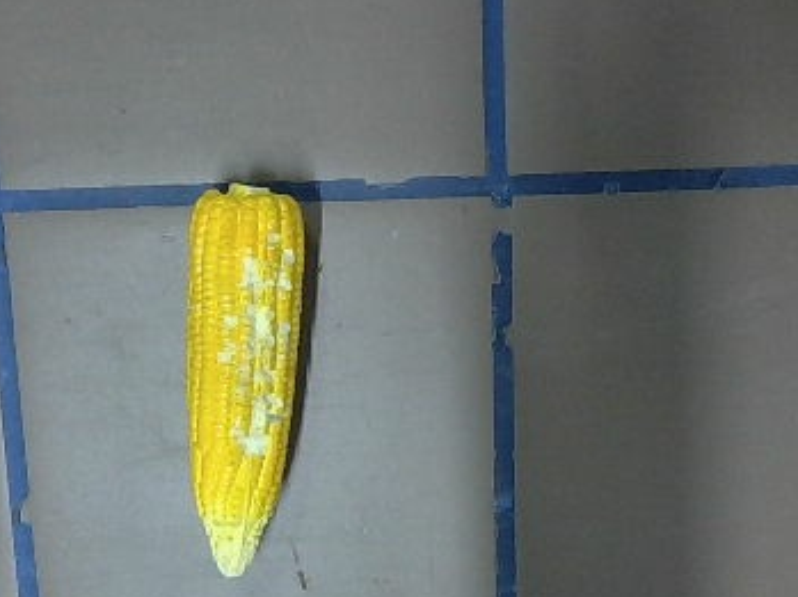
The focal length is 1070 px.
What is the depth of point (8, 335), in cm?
50.7
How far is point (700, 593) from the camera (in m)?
0.535
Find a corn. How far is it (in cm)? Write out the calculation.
Position in the image: (245, 289)
Edge pixels: (236, 575), (248, 186)
Size in the image = sqrt((248 - 236)^2 + (575 - 186)^2) = 389 px
Real size ≈ 17.9 cm
Distance = focal length * real size / size in the image = 1070 * 17.9 / 389 = 49.2 cm
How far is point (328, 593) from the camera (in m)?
0.533
